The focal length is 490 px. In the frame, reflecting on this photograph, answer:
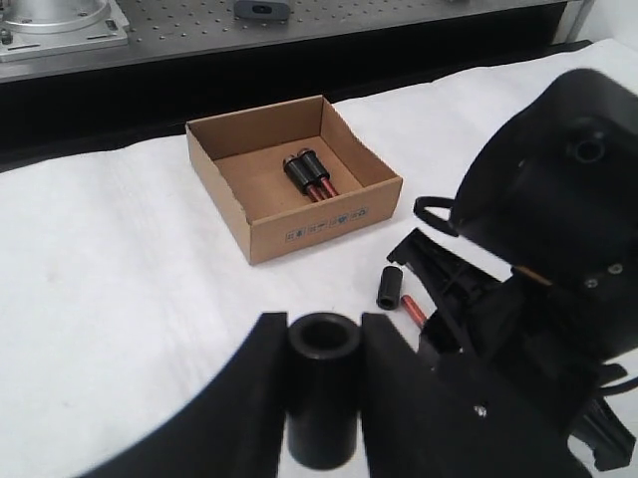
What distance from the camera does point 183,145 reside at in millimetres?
518

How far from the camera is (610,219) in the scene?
19.6 centimetres

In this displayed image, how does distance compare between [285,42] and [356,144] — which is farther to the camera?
[285,42]

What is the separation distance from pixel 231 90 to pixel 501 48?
425 millimetres

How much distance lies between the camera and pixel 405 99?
2.090 ft

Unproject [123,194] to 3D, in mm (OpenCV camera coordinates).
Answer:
(-184, -22, 463)

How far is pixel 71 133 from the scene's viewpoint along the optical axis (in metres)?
0.505

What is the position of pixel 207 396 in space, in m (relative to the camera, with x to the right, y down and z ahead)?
(-0.018, 0.029, 0.079)

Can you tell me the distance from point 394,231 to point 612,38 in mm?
564

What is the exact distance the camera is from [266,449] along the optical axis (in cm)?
8.3

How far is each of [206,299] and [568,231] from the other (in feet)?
0.900

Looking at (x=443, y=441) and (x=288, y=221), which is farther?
(x=288, y=221)

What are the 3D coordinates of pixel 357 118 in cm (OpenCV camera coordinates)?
(4.6, -12.1, 59.7)

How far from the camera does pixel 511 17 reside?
2.322 ft

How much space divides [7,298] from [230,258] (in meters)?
0.170

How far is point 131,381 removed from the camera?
1.120 feet

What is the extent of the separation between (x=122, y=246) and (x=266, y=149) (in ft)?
0.574

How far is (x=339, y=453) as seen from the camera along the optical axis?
11.3 centimetres

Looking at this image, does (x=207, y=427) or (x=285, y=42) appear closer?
(x=207, y=427)

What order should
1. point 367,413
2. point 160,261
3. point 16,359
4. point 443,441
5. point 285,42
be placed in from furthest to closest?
point 285,42
point 160,261
point 16,359
point 367,413
point 443,441

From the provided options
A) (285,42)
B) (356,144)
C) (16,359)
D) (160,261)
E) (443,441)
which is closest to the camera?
(443,441)

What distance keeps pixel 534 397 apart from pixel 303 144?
0.364 m

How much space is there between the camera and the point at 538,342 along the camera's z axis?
9.51 inches
